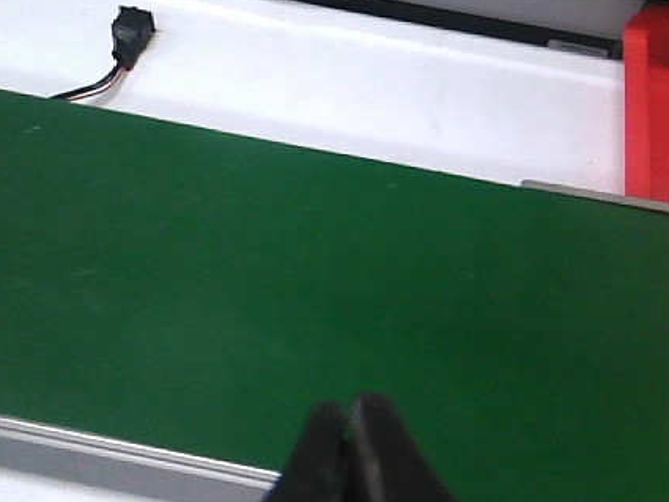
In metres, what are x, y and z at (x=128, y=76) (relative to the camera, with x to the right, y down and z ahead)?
(-0.123, -0.104, 0.465)

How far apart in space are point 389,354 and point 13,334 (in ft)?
0.47

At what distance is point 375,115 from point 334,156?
0.12 m

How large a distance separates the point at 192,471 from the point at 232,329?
55mm

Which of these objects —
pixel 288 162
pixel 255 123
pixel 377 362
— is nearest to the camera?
pixel 377 362

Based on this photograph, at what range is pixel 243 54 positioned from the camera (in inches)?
18.93

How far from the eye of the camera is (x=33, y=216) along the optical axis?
0.33 meters

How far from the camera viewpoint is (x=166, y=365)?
0.29m

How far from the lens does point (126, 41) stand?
0.47 meters

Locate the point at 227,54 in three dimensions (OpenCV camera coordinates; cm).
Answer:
(-6.6, -12.1, 48.0)

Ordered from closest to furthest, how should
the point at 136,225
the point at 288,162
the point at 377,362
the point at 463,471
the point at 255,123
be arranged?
the point at 463,471 < the point at 377,362 < the point at 136,225 < the point at 288,162 < the point at 255,123

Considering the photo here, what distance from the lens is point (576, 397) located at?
0.972 ft

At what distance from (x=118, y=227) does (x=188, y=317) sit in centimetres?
5.2

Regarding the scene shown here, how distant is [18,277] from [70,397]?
5.7 cm

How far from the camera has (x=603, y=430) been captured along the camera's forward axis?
11.41 inches

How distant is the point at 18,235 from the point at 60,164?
0.04 metres

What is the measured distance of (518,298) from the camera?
31.8 centimetres

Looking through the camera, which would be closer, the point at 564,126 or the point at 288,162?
the point at 288,162

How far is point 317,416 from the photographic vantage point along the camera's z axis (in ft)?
0.35

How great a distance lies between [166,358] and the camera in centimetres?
29.6

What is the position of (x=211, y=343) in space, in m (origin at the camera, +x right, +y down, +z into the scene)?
(-0.047, 0.036, 0.300)

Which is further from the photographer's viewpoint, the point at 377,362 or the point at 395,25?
the point at 395,25

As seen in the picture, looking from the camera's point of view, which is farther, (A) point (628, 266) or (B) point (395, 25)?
(B) point (395, 25)
